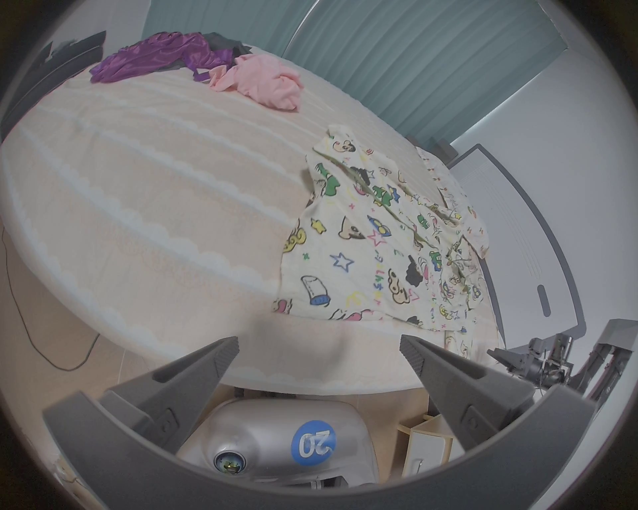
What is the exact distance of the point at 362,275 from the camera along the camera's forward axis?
0.192 meters

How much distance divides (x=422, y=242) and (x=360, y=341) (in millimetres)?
272

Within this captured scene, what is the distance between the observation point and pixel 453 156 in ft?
3.586

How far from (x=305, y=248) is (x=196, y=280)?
102 mm

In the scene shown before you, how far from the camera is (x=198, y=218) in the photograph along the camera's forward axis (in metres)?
0.131

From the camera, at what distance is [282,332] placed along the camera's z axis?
12.9 cm

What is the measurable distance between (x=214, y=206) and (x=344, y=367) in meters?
0.199

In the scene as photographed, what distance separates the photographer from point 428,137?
1287 millimetres

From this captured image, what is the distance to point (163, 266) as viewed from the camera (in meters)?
0.102

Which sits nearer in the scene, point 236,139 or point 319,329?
point 319,329

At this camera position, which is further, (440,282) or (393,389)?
(440,282)

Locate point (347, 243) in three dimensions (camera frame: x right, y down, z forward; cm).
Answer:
(3.6, -1.3, 20.6)

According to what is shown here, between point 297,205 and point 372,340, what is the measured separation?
0.174 meters

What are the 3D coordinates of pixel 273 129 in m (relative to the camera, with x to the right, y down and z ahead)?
(-0.074, -0.213, 0.248)

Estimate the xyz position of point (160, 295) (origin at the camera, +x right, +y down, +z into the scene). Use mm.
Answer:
(-112, 30, 95)

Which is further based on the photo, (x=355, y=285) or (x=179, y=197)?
(x=355, y=285)

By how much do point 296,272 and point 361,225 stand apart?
0.128m

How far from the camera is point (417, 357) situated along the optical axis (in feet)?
0.222

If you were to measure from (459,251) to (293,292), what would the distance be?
528 mm

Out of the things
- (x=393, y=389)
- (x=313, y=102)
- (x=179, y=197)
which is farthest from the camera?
(x=313, y=102)

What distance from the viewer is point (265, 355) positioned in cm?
11.8

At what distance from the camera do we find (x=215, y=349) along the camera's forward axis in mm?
72

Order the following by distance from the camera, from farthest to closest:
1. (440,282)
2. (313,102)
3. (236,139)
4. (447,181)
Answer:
(447,181), (313,102), (440,282), (236,139)
